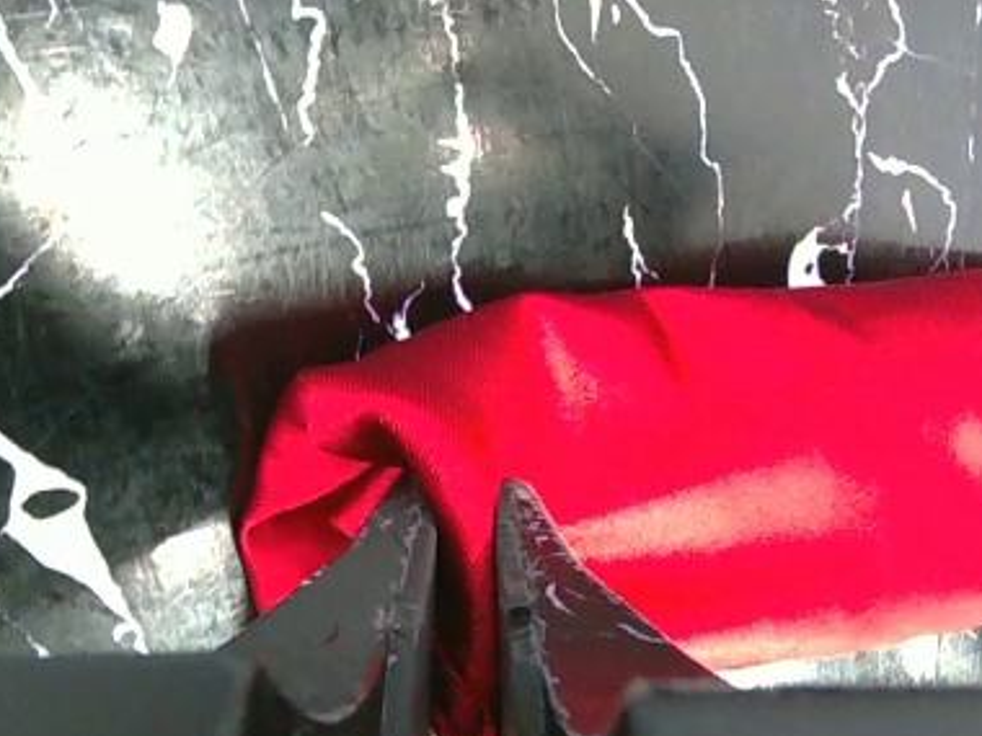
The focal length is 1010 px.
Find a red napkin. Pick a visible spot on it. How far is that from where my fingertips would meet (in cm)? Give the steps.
Where the fingertips would meet: pixel (474, 501), depth ≈ 14.9 cm
Red napkin: pixel (812, 471), depth ≈ 18.1 cm
Forward = object depth − fingertip depth = 18.1 − 14.9 = 3.2 cm
Right of the fingertips ≈ 6.0 cm
Down from the fingertips ≈ -0.1 cm
Distance = √(forward² + right² + down²) = √(3.2² + 6.0² + (-0.1)²) = 6.8 cm
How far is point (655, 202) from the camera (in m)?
0.18
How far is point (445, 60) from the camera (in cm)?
15.5
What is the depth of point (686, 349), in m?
0.18
